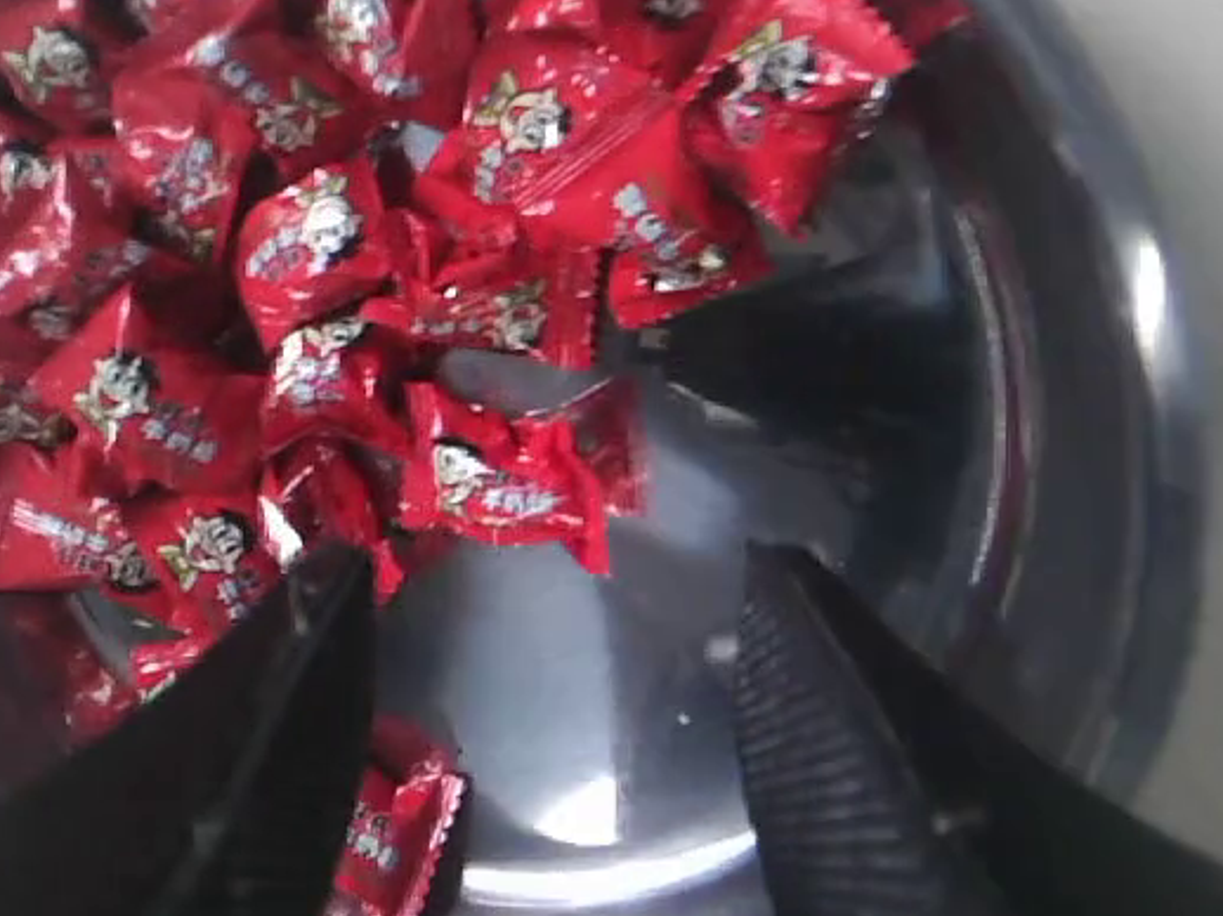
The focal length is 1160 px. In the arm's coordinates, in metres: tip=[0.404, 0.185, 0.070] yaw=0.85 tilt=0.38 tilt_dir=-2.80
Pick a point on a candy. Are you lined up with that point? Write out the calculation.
Candy: pixel (159, 411)
Where the gripper would land: (724, 420)
Error right in the picture ≈ -0.090 m
Error up in the picture ≈ 0.001 m
Picture right, in the arm's axes = (cos(yaw), sin(yaw)) = (cos(0.85), sin(0.85)) = (0.660, 0.751)
Picture up, in the arm's axes = (-sin(yaw), cos(yaw)) = (-0.751, 0.660)
Move = error right × picture right + error up × picture up = -0.090 × (0.660, 0.751) + 0.001 × (-0.751, 0.660) = (-0.060, -0.067) m
Goal = tip + move = (0.404, 0.185) + (-0.060, -0.067) = (0.344, 0.118) m
Length of the move = √((-0.060)² + (-0.067)²) = 0.090 m
Lined up (within 0.02 m)? 0.090 ≥ 0.02, so no
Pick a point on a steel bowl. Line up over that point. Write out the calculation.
Steel bowl: pixel (952, 407)
Where the gripper would land: (724, 420)
Error right in the picture ≈ 0.037 m
Error up in the picture ≈ 0.006 m
Picture right, in the arm's axes = (cos(yaw), sin(yaw)) = (cos(0.85), sin(0.85)) = (0.660, 0.751)
Picture up, in the arm's axes = (-sin(yaw), cos(yaw)) = (-0.751, 0.660)
Move = error right × picture right + error up × picture up = 0.037 × (0.660, 0.751) + 0.006 × (-0.751, 0.660) = (0.020, 0.032) m
Goal = tip + move = (0.404, 0.185) + (0.020, 0.032) = (0.424, 0.217) m
Length of the move = √(0.020² + 0.032²) = 0.038 m
Lined up before the move (within 0.02 m)? 0.038 ≥ 0.02, so no
